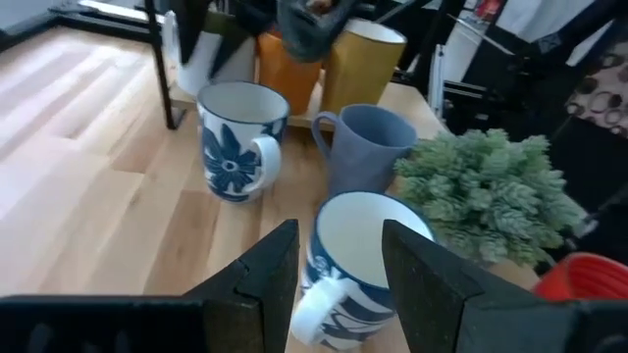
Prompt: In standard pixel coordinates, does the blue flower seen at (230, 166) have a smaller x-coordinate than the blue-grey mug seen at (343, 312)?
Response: yes

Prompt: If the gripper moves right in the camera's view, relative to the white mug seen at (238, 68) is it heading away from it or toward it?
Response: away from it

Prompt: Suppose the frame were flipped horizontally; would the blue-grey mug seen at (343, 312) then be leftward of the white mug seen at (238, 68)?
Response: yes

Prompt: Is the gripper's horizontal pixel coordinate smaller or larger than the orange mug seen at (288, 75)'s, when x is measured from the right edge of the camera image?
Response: smaller

